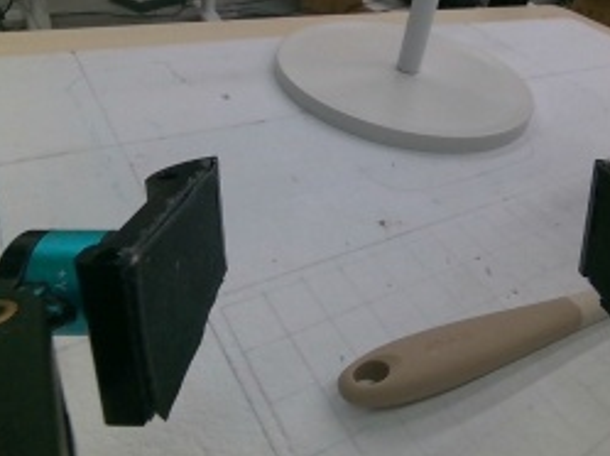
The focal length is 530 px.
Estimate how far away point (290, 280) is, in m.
0.242
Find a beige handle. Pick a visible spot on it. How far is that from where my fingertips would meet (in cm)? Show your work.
Where the fingertips would meet: pixel (398, 201), depth ~ 11.4 cm
Beige handle: pixel (442, 356), depth ~ 20.3 cm
Ahead = object depth - fingertip depth = 20.3 - 11.4 = 8.9 cm
Right of the fingertips ~ 2.4 cm
Down from the fingertips ~ 6.5 cm
Distance = sqrt(ahead**2 + right**2 + down**2) = sqrt(8.9**2 + 2.4**2 + 6.5**2) = 11.3 cm
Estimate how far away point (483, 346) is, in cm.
21.3
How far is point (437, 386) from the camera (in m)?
0.200
